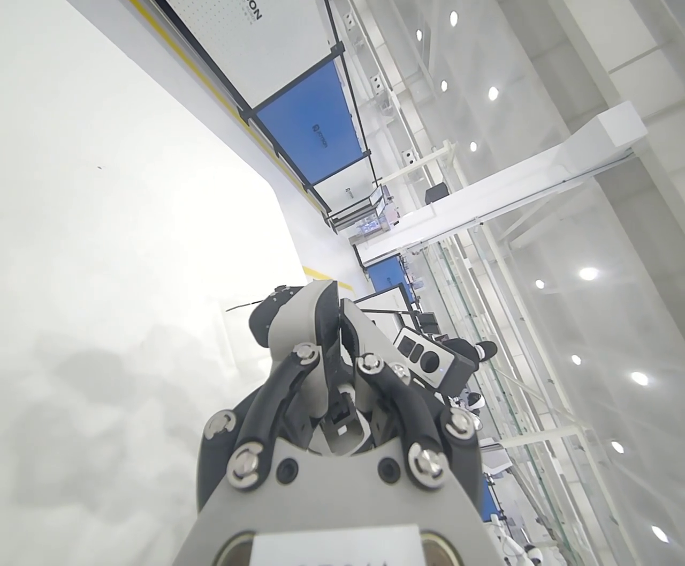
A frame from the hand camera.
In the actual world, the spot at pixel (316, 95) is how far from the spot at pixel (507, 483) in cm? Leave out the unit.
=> 563
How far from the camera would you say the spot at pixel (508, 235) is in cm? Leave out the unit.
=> 364
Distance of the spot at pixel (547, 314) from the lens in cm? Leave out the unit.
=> 344
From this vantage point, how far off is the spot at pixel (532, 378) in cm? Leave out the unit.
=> 396
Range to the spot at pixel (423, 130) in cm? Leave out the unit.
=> 408
